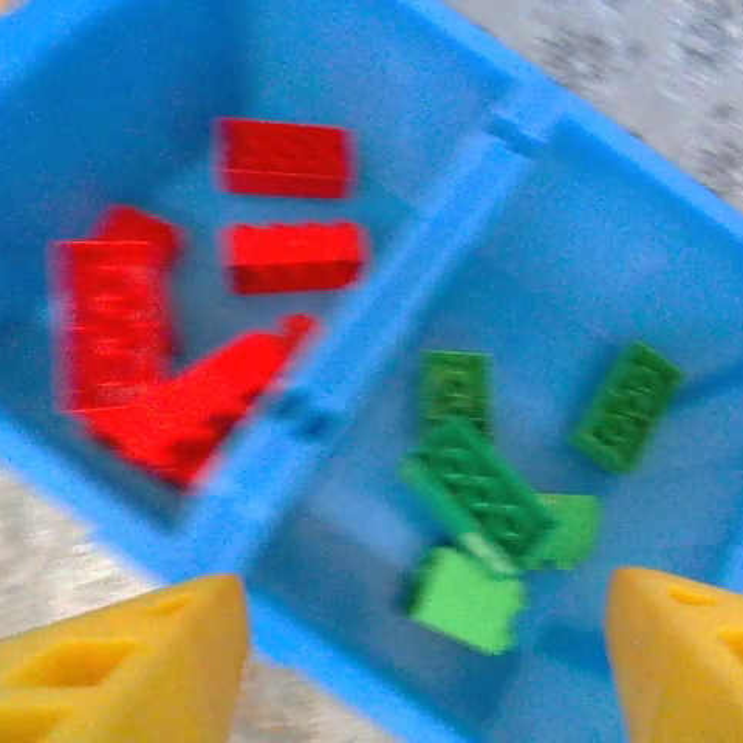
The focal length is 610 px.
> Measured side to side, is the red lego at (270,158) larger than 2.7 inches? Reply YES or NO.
NO
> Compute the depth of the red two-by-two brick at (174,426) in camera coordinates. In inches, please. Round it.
Estimated at 9 inches.
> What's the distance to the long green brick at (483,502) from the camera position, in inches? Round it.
10 inches or so.
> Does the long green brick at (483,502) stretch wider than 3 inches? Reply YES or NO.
NO
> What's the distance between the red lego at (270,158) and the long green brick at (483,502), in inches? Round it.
I'd say 8 inches.
